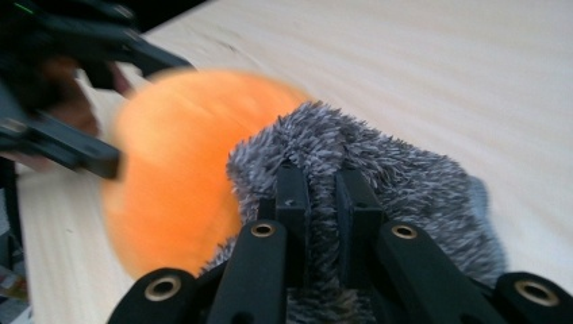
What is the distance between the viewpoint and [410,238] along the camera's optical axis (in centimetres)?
6.6

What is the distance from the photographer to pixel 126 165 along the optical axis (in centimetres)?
13.8

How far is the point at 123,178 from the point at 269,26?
0.319 metres

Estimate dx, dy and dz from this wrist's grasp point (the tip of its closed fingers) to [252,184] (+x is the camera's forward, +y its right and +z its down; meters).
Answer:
(-0.007, -0.021, 0.001)

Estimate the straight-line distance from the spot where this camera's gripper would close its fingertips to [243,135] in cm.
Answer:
4.2

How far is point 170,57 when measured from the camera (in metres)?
0.167

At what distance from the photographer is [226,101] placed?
145 millimetres

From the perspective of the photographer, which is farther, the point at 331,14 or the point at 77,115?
the point at 331,14

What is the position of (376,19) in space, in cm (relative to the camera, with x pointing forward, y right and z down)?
(33.6, 10.4, -16.4)

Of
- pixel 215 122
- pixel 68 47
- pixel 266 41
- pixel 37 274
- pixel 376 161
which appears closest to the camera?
pixel 376 161

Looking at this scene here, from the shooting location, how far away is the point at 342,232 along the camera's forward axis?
0.082m

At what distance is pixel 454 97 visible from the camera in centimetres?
22.5

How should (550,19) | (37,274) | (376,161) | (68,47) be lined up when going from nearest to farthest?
(376,161), (68,47), (37,274), (550,19)

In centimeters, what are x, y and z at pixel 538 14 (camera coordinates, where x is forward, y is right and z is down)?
(27.4, 23.6, -13.8)

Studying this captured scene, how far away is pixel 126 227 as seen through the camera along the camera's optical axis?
0.120 metres

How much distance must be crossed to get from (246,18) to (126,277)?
0.374 metres

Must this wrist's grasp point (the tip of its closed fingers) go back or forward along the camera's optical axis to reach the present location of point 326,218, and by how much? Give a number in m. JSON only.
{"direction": "back", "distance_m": 0.023}

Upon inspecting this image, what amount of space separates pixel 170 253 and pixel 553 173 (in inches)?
8.19

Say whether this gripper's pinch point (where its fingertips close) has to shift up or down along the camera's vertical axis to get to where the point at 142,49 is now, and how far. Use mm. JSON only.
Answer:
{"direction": "up", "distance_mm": 71}

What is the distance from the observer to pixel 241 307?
4.8cm

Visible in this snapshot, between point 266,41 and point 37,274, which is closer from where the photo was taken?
point 37,274

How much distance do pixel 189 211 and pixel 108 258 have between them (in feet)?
0.381

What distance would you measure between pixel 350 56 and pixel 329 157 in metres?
0.228

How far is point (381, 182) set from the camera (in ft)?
0.355

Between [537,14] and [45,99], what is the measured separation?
1.348 ft

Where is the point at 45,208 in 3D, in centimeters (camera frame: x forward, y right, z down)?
(24.4, -20.1, 3.9)
